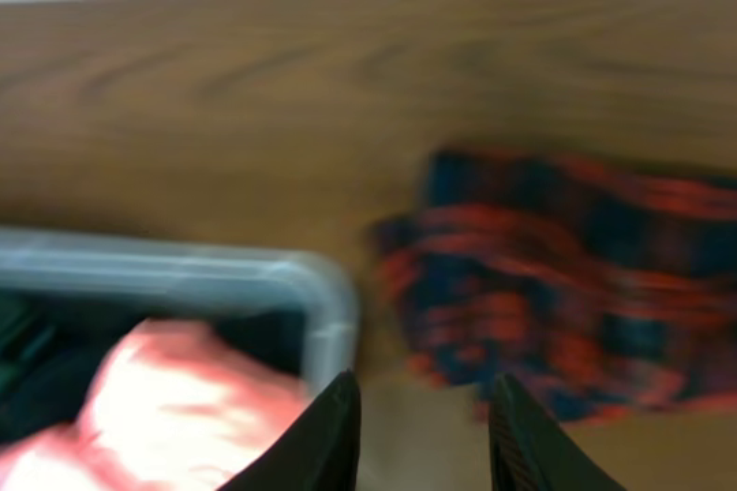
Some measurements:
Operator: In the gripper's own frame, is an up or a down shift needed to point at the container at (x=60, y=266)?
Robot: Down.
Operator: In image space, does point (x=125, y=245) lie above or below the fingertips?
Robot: Above.
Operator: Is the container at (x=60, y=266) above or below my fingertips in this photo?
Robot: Above.
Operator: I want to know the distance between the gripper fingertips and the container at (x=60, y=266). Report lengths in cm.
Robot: Roughly 22.8 centimeters.
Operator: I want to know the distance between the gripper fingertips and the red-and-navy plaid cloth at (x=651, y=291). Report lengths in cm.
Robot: Roughly 25.6 centimeters.
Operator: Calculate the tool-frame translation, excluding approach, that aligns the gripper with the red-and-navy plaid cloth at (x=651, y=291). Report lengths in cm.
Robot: Right 15.3 centimeters, down 8.2 centimeters.
